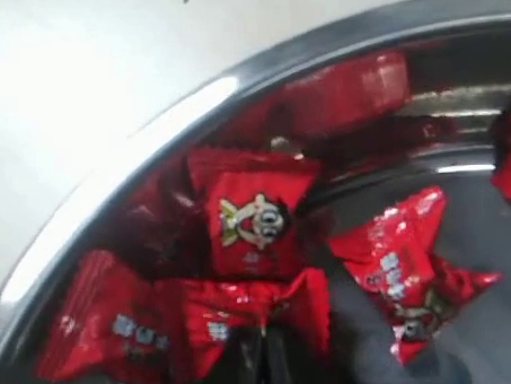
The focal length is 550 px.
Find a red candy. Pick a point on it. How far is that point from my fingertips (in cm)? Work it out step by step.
Where the fingertips would meet: at (266, 363), depth ≈ 12.0 cm
Red candy: at (252, 191), depth ≈ 11.9 cm
Forward = object depth − fingertip depth = 11.9 − 12.0 = -0.1 cm
Right of the fingertips ≈ -0.3 cm
Down from the fingertips ≈ -3.7 cm
Straight-line distance = √(forward² + right² + down²) = √((-0.1)² + (-0.3)² + (-3.7)²) = 3.7 cm
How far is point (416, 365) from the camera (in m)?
0.13
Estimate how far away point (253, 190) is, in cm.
11.9
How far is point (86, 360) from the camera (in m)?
0.12
